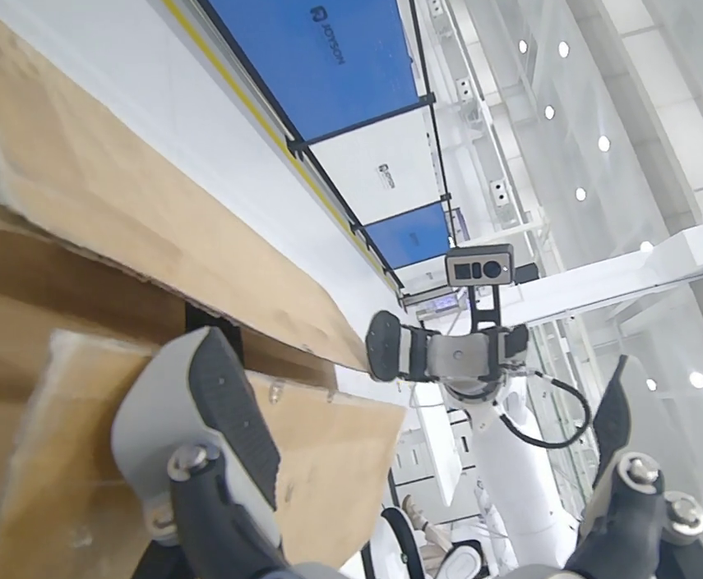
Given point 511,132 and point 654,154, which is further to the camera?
point 511,132

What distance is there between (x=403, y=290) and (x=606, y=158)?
3.482 metres

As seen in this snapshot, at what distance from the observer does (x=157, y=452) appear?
85 mm

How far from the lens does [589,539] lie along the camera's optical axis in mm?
62

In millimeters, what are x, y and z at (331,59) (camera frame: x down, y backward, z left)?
(-1356, -2521, 110)

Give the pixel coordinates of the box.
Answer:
(94, 177)

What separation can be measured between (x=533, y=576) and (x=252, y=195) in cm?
240.2

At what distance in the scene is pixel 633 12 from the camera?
4.593m

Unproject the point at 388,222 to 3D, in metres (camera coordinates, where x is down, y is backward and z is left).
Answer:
(-0.695, -4.187, -0.393)

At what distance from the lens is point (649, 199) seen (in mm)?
4657

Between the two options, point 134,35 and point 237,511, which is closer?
point 237,511

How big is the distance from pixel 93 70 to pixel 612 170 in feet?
19.492

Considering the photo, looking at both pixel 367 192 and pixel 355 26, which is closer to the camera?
pixel 355 26

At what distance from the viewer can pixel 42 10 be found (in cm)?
130.9

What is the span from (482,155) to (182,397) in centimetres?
727.1

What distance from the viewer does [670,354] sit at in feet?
15.786

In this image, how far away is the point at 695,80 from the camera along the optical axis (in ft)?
13.394

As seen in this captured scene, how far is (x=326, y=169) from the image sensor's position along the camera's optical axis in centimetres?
342.2
